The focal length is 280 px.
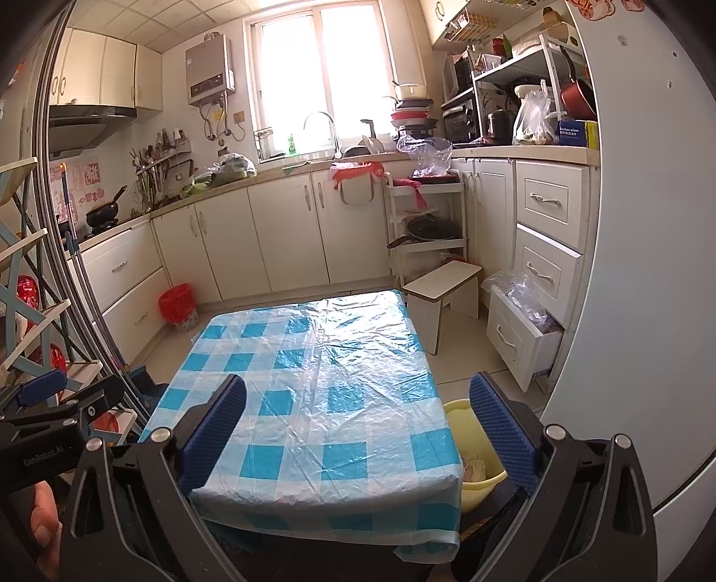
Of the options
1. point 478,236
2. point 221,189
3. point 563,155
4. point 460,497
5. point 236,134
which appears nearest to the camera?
point 460,497

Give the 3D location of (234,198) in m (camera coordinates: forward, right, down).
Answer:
(1.380, -0.701, -0.580)

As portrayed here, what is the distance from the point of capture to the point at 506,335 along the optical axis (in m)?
0.821

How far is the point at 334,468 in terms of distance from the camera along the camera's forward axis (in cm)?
28.9

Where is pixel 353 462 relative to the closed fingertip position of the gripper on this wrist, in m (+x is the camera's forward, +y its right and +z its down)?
(0.165, -0.007, 0.160)

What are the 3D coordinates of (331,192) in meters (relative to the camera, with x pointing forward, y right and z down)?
(1.389, -0.140, -0.575)

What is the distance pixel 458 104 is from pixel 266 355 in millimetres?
1680

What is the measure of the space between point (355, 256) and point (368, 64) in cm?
150.9

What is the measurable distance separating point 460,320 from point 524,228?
0.602 meters

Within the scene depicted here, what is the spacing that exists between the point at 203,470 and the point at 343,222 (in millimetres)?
1479

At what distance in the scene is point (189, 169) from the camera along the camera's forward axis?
65.39 inches

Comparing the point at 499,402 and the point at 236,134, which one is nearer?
the point at 499,402

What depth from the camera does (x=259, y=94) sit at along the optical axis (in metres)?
1.584

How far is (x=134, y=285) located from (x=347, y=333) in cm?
146.4

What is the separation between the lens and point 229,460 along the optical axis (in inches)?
11.89

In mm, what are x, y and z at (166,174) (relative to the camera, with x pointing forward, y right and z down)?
(1574, -1477, -971)

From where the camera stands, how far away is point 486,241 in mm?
1084

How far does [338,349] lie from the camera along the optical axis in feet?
1.669

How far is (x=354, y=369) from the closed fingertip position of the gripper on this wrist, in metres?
0.336

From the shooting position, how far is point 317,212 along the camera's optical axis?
1439 millimetres

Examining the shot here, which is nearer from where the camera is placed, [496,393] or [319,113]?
[496,393]

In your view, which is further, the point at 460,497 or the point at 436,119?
the point at 436,119

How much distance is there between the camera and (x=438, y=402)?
1.172 feet

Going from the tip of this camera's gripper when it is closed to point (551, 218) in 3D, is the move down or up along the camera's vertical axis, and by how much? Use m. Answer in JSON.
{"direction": "up", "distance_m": 0.264}

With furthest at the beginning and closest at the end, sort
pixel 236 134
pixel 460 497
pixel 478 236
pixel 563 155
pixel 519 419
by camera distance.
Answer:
pixel 236 134 > pixel 478 236 > pixel 563 155 > pixel 460 497 > pixel 519 419

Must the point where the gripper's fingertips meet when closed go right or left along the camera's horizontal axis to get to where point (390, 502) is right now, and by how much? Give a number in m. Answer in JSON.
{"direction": "right", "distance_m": 0.034}

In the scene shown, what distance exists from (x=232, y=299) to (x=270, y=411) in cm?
146.4
